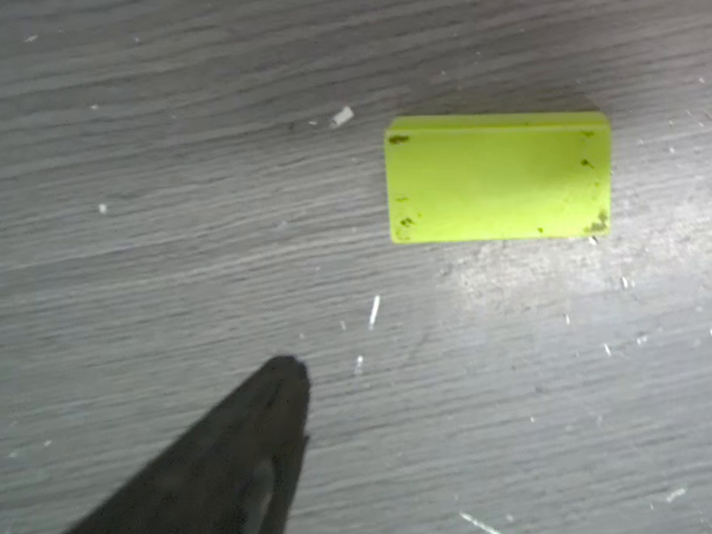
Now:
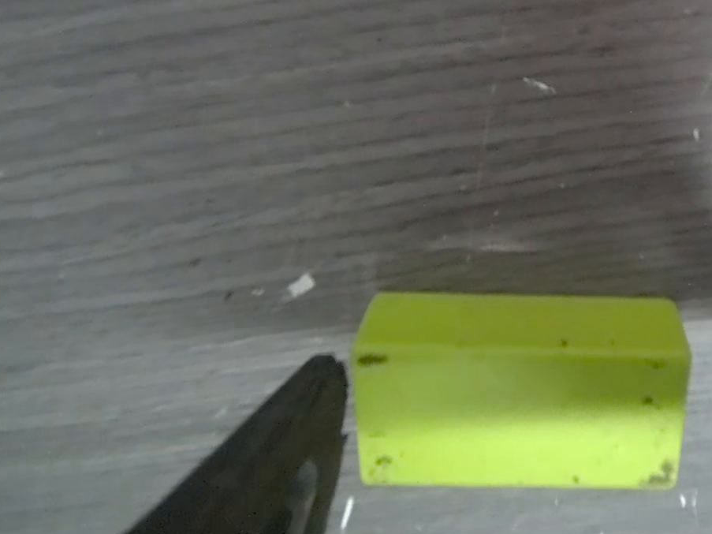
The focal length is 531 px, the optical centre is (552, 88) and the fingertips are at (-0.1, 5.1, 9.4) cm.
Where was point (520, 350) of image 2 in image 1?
[498, 130]
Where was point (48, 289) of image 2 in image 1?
[162, 128]
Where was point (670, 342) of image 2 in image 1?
[596, 124]
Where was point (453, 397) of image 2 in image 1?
[454, 170]
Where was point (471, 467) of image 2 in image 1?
[468, 224]
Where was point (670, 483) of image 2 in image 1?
[606, 231]
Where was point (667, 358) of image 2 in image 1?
[596, 130]
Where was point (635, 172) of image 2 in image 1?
[569, 18]
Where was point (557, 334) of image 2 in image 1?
[521, 124]
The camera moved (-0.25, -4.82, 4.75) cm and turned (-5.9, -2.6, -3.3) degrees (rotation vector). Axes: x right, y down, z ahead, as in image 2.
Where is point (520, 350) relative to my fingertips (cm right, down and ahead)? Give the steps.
Match in image 1: (498, 130)
Lens distortion: small
Corrected for the turn = (498, 130) rotated by (5.9, 2.6, 3.3) degrees = (522, 73)
Shift in y = 73 - 350 = -277 px
Pixels from centre = 73 - 88 = -15 px
Depth = (focal length · move down - pixels from centre · move ahead) / shift = (531 · (-4.82) - (-15) · 4.75) / (-277) = (-2559.42 - (-71.25)) / (-277) = -2488.17 / (-277) = 9.0 cm
Right of the camera ≈ -0.5 cm
Down from the camera ≈ 4.2 cm
Offset = (right, down, depth) - fingertips = (-0.5, 4.2, 9.0) - (-0.1, 5.1, 9.4) = (-0.4, -0.9, -0.4) cm
Would the fingertips close on that exact spot? maybe
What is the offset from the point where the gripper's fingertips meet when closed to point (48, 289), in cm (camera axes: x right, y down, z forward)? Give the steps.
Match in image 1: (162, 128)
Lens distortion: small
Corrected for the turn = (162, 128) rotated by (5.9, 2.6, 3.3) degrees = (198, 52)
Shift in y = 52 - 289 = -237 px
Pixels from centre = 52 - 88 = -36 px
Depth = (focal length · move down - pixels from centre · move ahead) / shift = (531 · (-4.82) - (-36) · 4.75) / (-237) = (-2559.42 - (-171)) / (-237) = -2388.42 / (-237) = 10.1 cm
Right of the camera ≈ -9.6 cm
Down from the camera ≈ 3.6 cm
Offset = (right, down, depth) - fingertips = (-9.6, 3.6, 10.1) - (-0.1, 5.1, 9.4) = (-9.5, -1.5, 0.7) cm
Would the fingertips close on that exact spot? no
